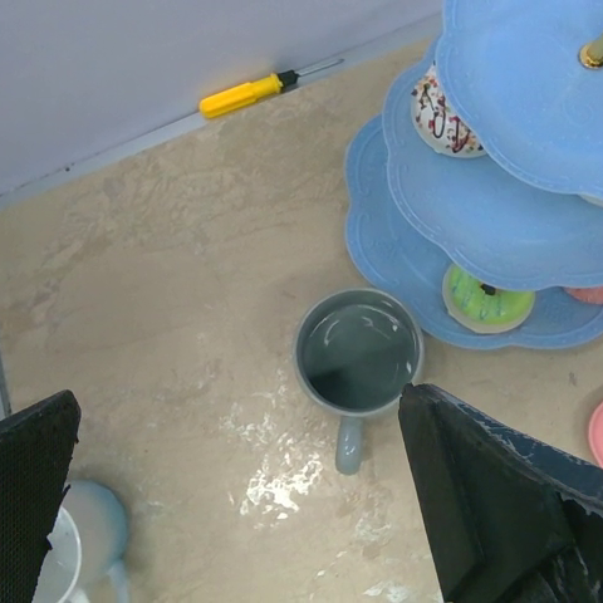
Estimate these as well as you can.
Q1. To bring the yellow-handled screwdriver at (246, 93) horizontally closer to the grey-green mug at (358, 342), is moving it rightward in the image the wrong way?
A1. no

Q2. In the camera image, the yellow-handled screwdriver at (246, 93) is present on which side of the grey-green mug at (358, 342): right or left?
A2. left

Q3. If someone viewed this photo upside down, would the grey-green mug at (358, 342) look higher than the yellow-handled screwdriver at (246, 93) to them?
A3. yes

